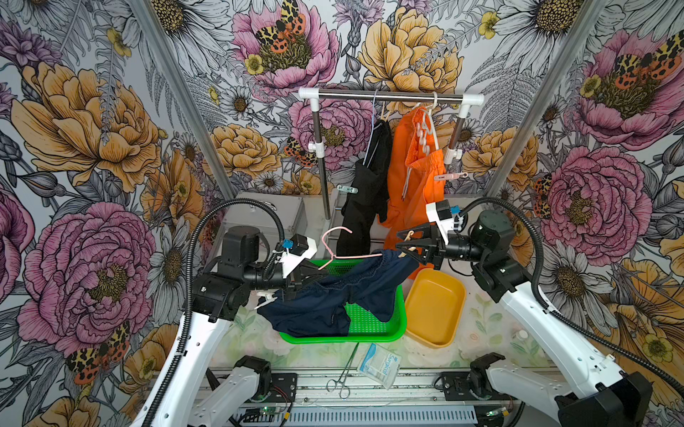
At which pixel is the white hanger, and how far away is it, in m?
(433, 128), 0.704 m
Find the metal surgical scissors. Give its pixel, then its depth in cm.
(344, 392), 75.1 cm
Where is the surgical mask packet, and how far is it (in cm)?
(381, 365), 78.9 cm
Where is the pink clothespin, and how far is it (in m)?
(438, 177), 0.675 m
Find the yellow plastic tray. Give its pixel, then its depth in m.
(435, 299), 0.930 m
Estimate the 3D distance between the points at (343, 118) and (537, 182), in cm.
73.4
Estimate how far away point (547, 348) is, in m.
0.458
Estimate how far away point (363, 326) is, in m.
0.864
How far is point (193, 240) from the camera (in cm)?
43.2
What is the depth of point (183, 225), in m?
0.924
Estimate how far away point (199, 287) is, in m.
0.450
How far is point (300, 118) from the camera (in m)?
0.985
